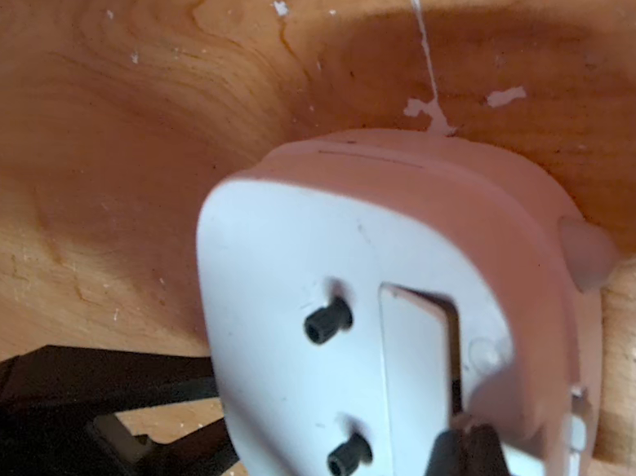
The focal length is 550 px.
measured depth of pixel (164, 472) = 175 mm
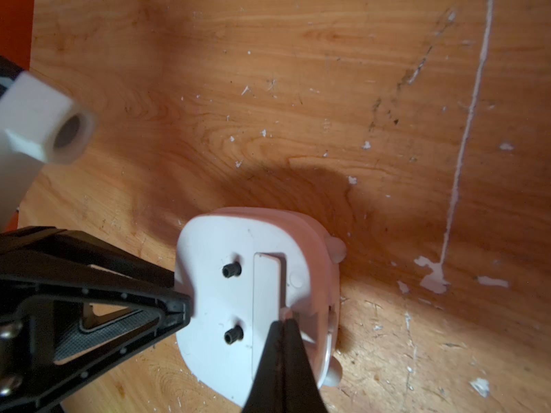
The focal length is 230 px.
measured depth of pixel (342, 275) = 128 mm
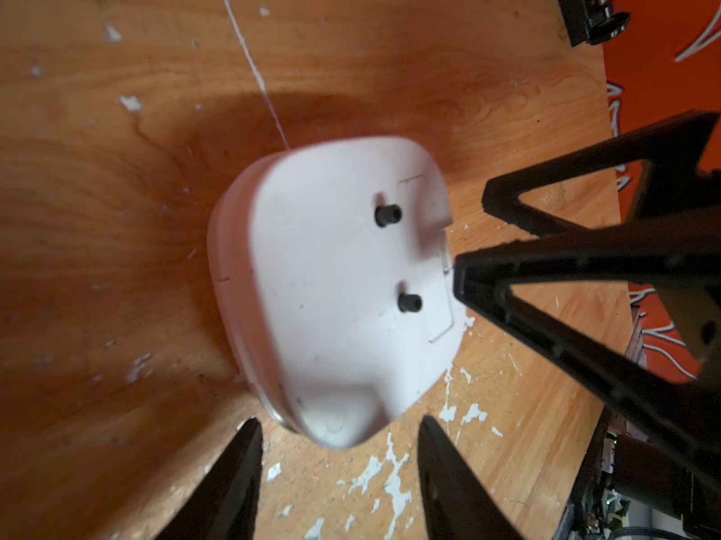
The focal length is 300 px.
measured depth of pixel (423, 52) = 177 mm
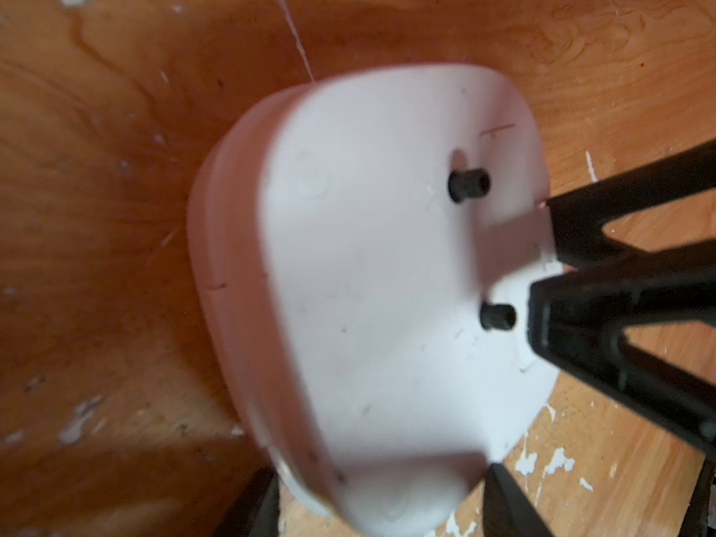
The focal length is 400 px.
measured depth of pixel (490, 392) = 93 mm
